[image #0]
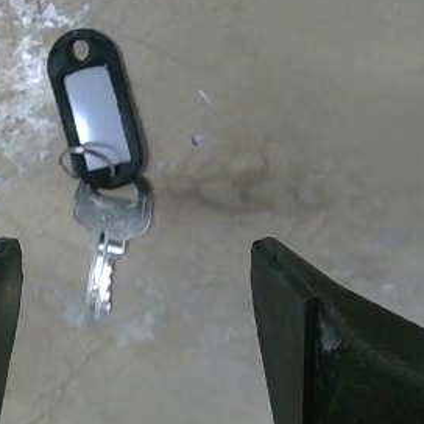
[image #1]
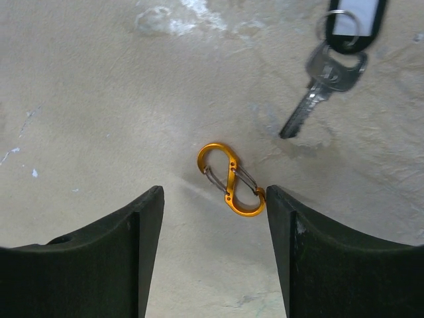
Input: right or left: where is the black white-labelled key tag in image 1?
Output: Right
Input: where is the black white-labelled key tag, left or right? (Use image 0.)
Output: Left
